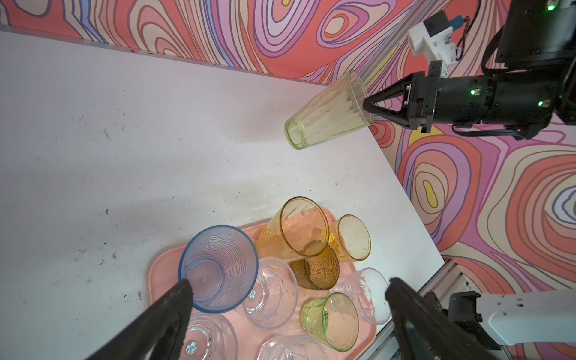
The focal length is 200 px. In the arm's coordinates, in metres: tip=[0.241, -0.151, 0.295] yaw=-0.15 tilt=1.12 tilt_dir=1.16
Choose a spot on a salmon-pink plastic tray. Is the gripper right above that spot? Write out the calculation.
Salmon-pink plastic tray: at (163, 275)
Going straight down, the gripper lands at: (218, 308)
Gap right in the image ≈ -0.060 m
Gap up in the image ≈ 0.044 m
Image right, in the arm's axes = (cos(yaw), sin(yaw)) = (cos(-0.15), sin(-0.15)) = (0.989, -0.149)
Image up, in the arm's axes = (-sin(yaw), cos(yaw)) = (0.149, 0.989)
Move = gap right × image right + gap up × image up = -0.060 × (0.989, -0.149) + 0.044 × (0.149, 0.989) = (-0.053, 0.052) m
Goal = tip + move = (0.241, -0.151) + (-0.053, 0.052) = (0.188, -0.099) m
Distance to move = √((-0.053)² + 0.052²) = 0.074 m
Lined up (within 0.02 m)? 0.074 ≥ 0.02, so no
